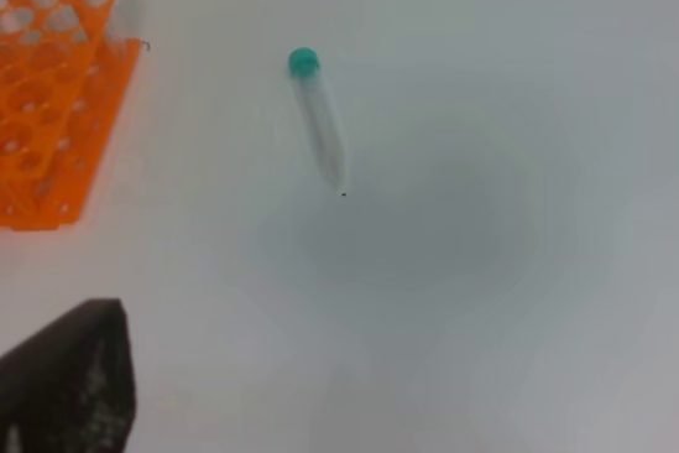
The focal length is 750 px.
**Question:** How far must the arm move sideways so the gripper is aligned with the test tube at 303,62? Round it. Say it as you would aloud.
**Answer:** left six centimetres

